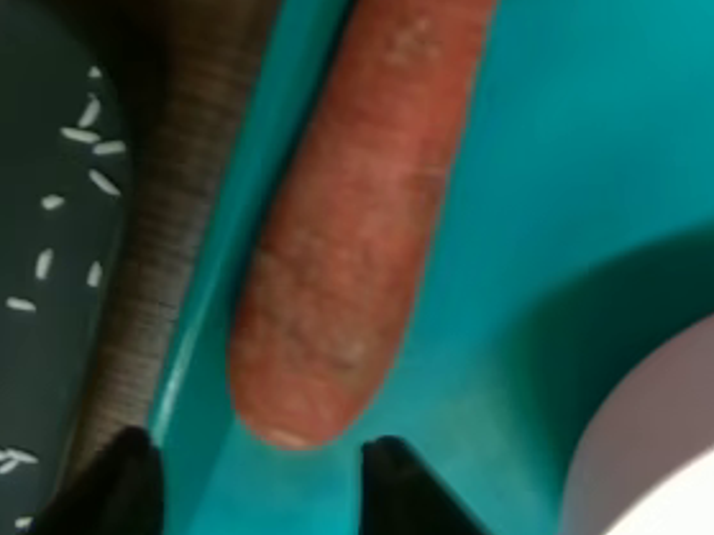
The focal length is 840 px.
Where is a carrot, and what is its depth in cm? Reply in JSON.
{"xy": [339, 262], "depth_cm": 12.9}
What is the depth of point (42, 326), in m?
0.175
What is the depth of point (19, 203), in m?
0.166
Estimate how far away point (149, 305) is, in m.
0.172
